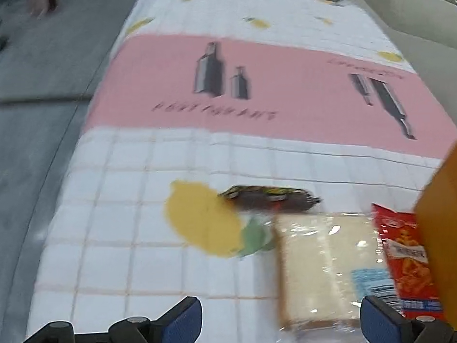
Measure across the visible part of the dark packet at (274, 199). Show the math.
Real size ~ 10.2 cm
Endpoints: (220, 196), (319, 202)
Size in the image = sqrt((319 - 220)**2 + (202 - 196)**2) = 99 px
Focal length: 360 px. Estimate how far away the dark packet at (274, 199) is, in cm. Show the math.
Distance from the camera = focal length * real size / size in the image = 360 * 10.2 / 99 = 37.1 cm
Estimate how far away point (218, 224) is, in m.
0.343
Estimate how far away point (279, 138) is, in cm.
44.6
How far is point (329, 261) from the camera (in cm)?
31.6
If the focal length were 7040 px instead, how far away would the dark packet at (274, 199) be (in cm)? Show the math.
Distance from the camera = focal length * real size / size in the image = 7040 * 10.2 / 99 = 725.3 cm
